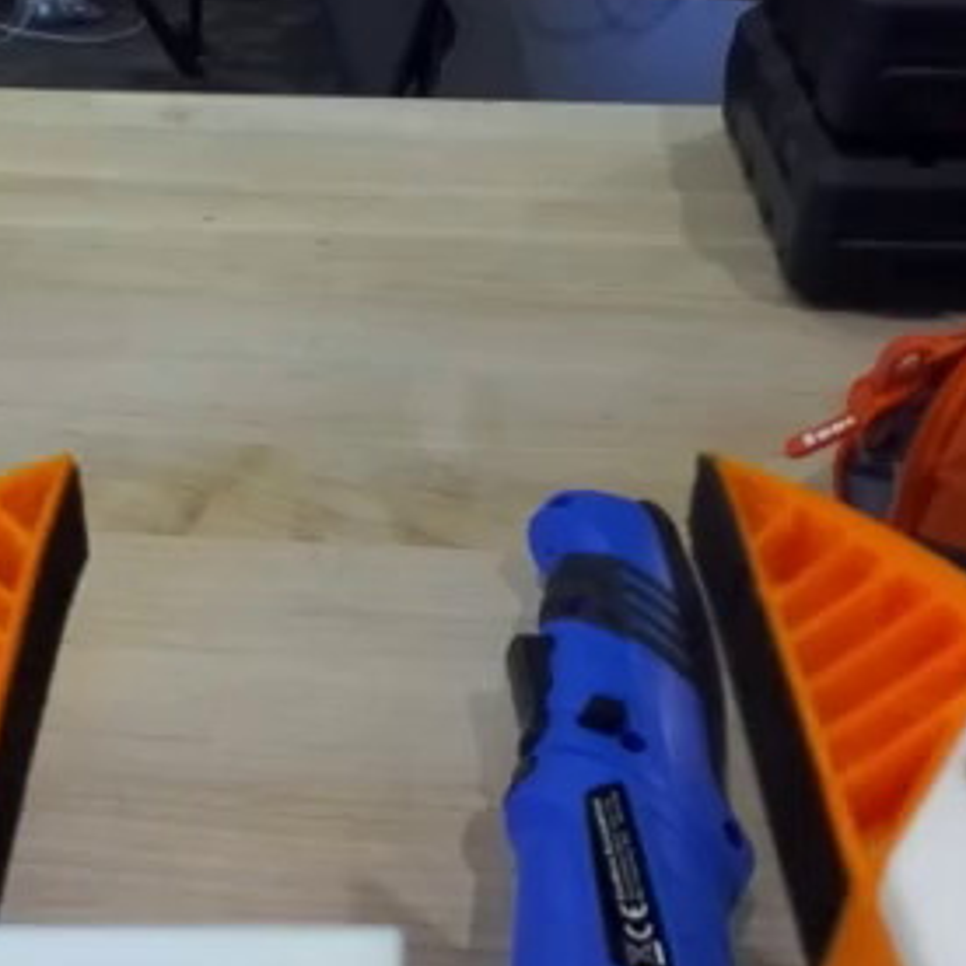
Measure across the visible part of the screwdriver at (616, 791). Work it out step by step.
Actual size ≈ 5.0 cm
Endpoints: (505, 791), (726, 791)
Size in pixels = 726 - 505 = 221 px
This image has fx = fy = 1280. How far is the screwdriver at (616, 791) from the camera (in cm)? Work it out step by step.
Distance = focal length · actual size / size in pixels = 1280 · 5.0 / 221 = 29.0 cm
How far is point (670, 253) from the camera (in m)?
0.53
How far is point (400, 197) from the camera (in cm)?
56.3
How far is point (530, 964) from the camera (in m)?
0.26
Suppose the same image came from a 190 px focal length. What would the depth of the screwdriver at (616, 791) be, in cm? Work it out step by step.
Distance = focal length · actual size / size in pixels = 190 · 5.0 / 221 = 4.3 cm
